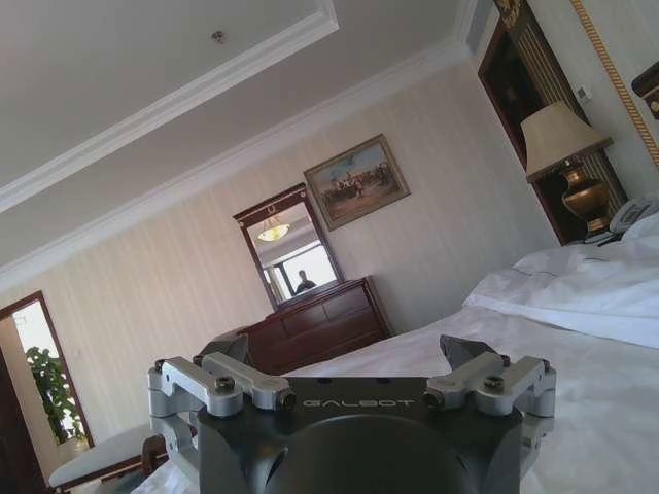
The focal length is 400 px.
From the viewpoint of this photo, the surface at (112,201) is 382 cm away.
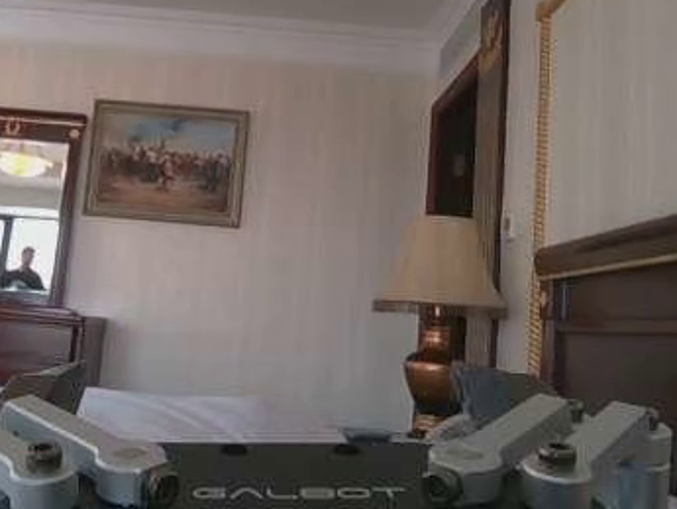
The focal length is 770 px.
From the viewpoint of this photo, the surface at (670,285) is 157 cm away.
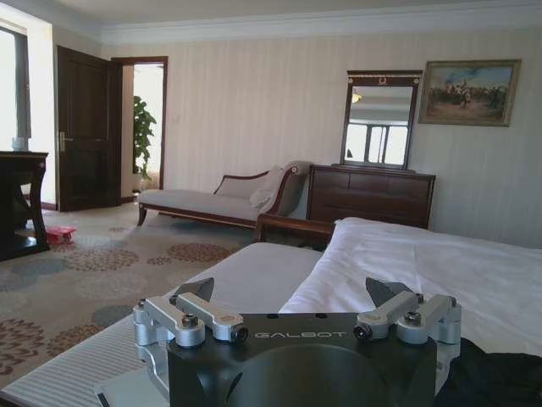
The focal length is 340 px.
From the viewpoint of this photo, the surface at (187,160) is 432 cm away.
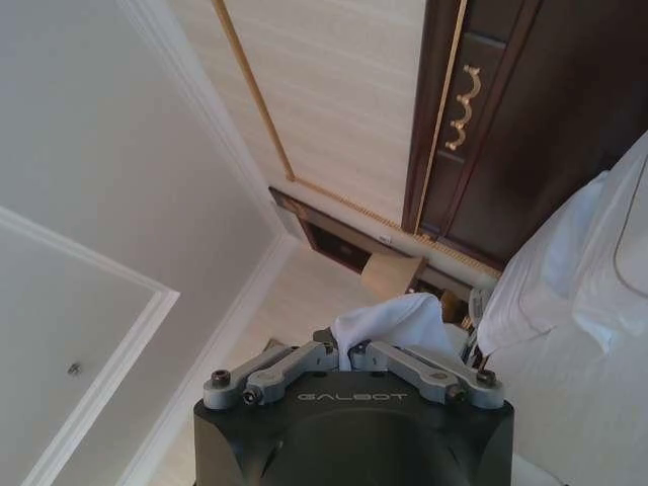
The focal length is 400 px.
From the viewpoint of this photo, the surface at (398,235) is 234 cm away.
